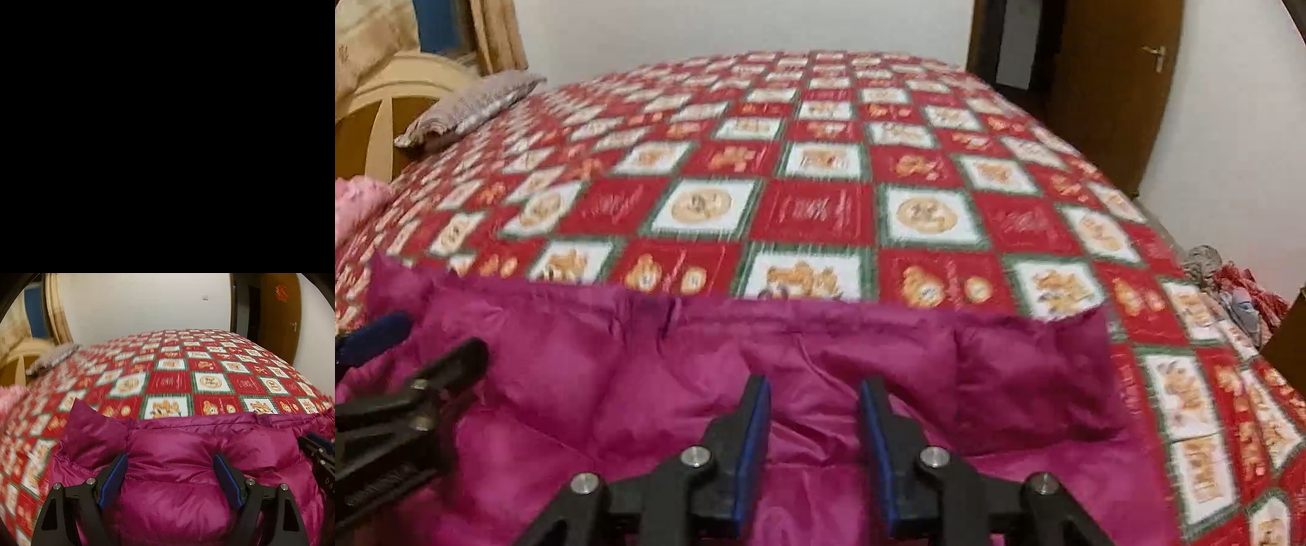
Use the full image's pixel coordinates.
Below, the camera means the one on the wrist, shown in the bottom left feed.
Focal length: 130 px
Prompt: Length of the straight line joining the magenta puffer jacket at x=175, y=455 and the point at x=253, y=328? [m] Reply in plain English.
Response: My estimate is 4.261 metres.

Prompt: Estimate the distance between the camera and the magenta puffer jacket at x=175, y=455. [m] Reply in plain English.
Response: That's 0.129 metres.

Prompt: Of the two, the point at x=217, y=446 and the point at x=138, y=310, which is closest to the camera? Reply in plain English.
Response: The point at x=217, y=446, by the look of it.

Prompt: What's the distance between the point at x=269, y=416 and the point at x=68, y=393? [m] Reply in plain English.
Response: Somewhere around 0.519 metres.

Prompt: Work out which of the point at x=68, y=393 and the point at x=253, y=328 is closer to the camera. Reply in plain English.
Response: Going with the point at x=68, y=393.

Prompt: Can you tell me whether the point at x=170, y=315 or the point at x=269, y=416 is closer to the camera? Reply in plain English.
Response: The point at x=269, y=416 is nearer the lens.

